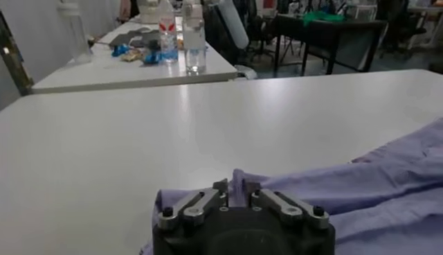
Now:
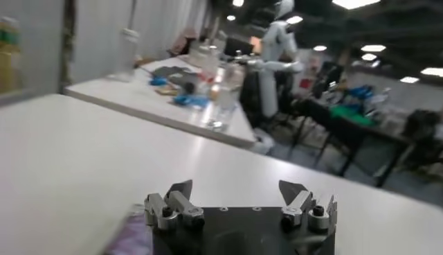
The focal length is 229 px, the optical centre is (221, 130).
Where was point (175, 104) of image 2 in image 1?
[147, 65]
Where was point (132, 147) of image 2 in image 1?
[124, 115]
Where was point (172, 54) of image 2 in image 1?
[122, 21]
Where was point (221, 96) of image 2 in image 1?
[187, 39]
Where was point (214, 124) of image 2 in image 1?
[192, 69]
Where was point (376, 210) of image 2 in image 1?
[364, 90]
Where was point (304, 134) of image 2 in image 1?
[282, 54]
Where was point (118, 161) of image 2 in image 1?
[117, 130]
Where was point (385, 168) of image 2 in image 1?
[366, 58]
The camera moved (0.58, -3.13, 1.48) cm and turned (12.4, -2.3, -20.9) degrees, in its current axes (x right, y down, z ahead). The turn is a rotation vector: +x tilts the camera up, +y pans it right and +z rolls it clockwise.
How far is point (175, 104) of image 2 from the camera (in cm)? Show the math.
In image 1: (147, 65)
Lens distortion: small
Without the rotation = (147, 65) rotated by (-12.4, 2.3, 20.9) degrees = (178, 97)
Shift in y = 97 − 104 = -7 px, too small to triangulate
Depth by eye ≈ 83.8 cm
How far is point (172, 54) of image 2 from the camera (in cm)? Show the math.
In image 1: (122, 21)
Lens distortion: small
Without the rotation = (122, 21) rotated by (-12.4, 2.3, 20.9) degrees = (173, 54)
Shift in x = 173 − 172 = 1 px, too small to triangulate
Depth by eye ≈ 492.2 cm
